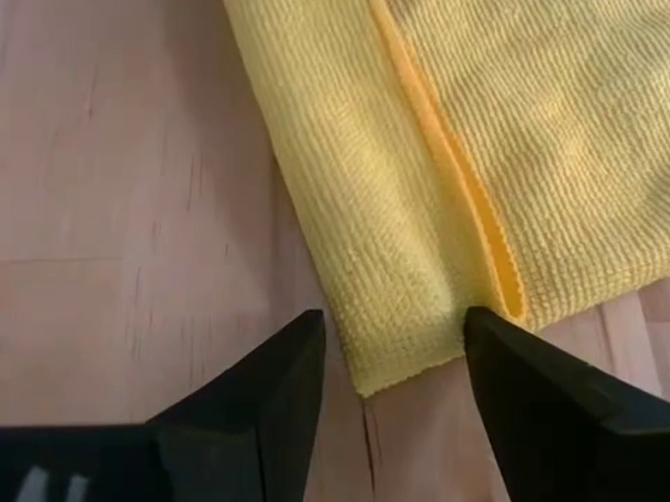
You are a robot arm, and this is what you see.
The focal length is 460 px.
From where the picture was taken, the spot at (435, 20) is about 13.5 cm away.
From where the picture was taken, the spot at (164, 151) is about 12.4 cm away.
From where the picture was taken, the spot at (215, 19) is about 13.7 cm away.
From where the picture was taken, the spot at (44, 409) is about 10.5 cm away.
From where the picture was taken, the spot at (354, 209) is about 11.3 cm away.
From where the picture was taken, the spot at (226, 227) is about 11.7 cm away.
